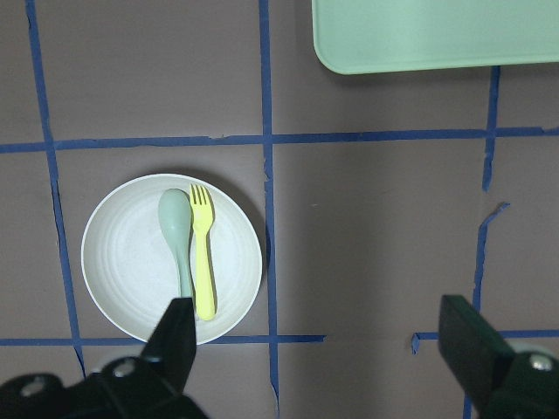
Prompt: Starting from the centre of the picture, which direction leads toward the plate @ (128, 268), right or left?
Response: left

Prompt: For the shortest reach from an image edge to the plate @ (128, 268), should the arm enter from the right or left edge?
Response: left

